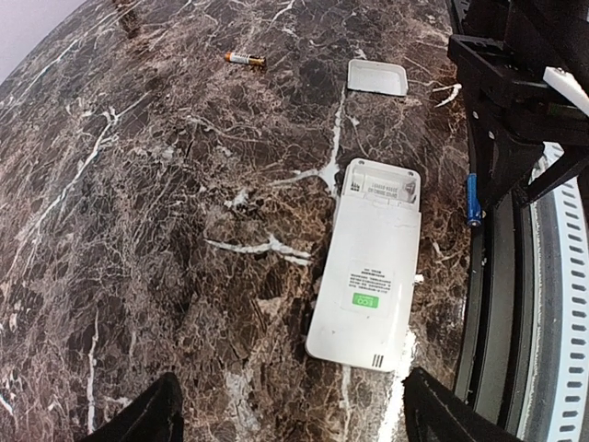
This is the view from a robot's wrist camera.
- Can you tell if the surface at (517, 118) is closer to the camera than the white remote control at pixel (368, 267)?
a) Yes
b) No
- a)
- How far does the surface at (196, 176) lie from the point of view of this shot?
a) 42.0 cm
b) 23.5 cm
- b)
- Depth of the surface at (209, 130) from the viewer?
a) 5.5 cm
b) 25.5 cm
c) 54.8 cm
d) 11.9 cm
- b)
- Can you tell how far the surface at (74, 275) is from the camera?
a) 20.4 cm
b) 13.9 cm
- a)
